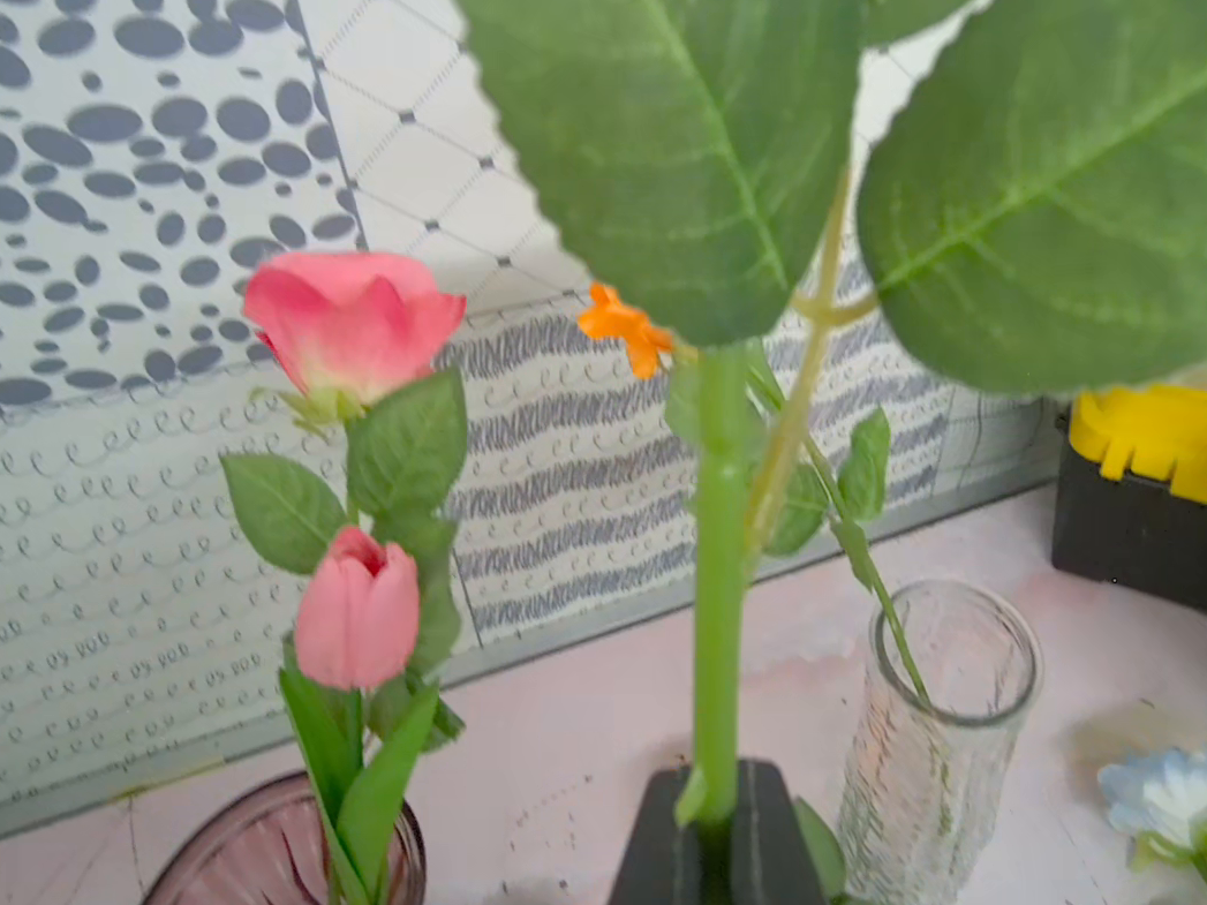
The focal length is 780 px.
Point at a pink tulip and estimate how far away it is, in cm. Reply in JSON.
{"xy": [360, 600], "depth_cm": 24.4}
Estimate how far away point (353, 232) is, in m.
0.409
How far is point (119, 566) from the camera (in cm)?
46.2
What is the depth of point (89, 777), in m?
0.531
